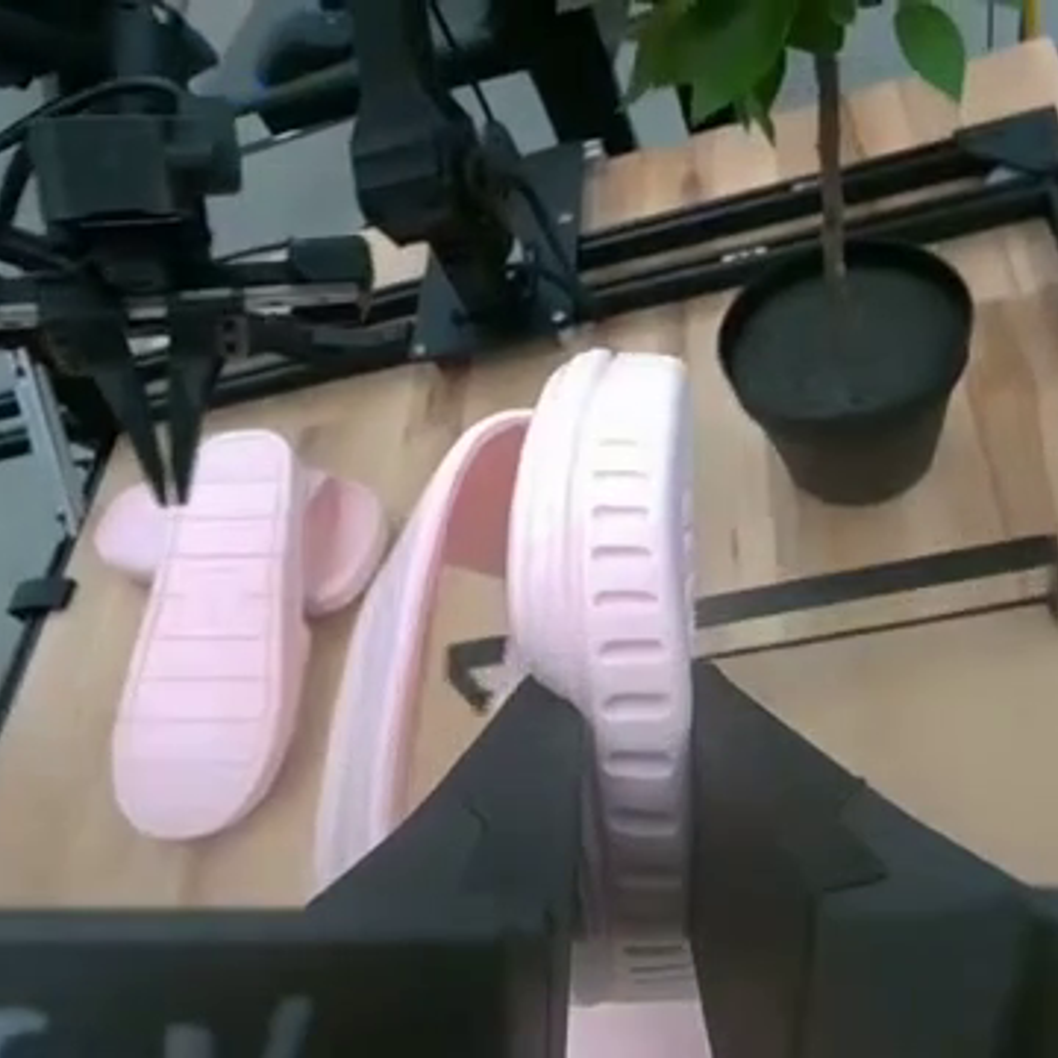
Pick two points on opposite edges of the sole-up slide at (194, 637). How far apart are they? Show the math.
True span ≈ 23.2 cm
Edges: (118, 801), (286, 441)
Apparent span = sqrt((286 - 118)^2 + (801 - 441)^2) = 397 px
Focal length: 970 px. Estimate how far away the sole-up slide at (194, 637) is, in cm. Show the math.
Distance from the camera = focal length * true span / apparent span = 970 * 23.2 / 397 = 56.7 cm
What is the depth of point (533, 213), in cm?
67.0
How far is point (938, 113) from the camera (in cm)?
66.9
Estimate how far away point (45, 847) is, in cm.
59.8
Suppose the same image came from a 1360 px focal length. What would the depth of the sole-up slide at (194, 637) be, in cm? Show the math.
Distance from the camera = focal length * true span / apparent span = 1360 * 23.2 / 397 = 79.5 cm
